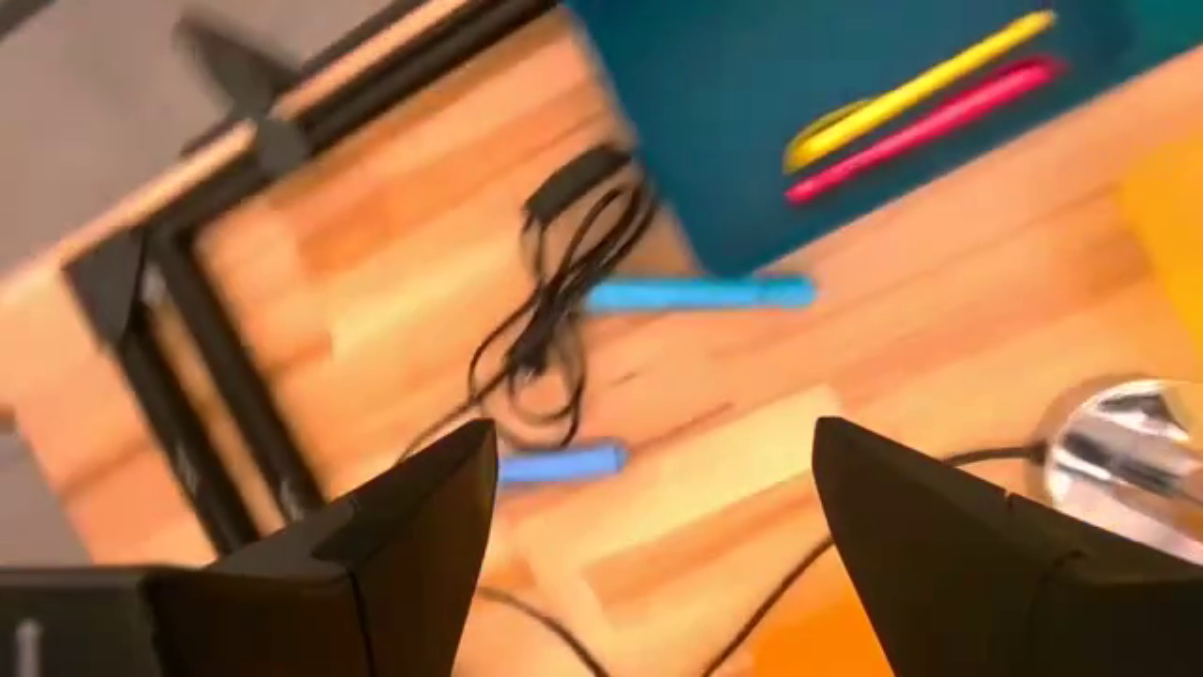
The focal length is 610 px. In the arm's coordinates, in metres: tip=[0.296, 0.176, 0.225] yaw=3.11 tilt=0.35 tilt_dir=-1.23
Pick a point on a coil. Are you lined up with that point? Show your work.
Coil: pixel (562, 283)
Where the gripper would land: (683, 369)
Gap right in the picture ~ -0.066 m
Gap up in the picture ~ 0.049 m
Picture right, in the arm's axes = (cos(yaw), sin(yaw)) = (cos(3.11), sin(3.11)) = (-1.000, 0.032)
Picture up, in the arm's axes = (-sin(yaw), cos(yaw)) = (-0.032, -1.000)
Move = gap right * picture right + gap up * picture up = -0.066 * (-1.000, 0.032) + 0.049 * (-0.032, -1.000) = (0.064, -0.051) m
New position = tip + move = (0.296, 0.176) + (0.064, -0.051) = (0.360, 0.125) m
Length of the move = sqrt(0.064**2 + (-0.051)**2) = 0.082 m
Lined up (within 0.02 m)? 0.082 >= 0.02, so no
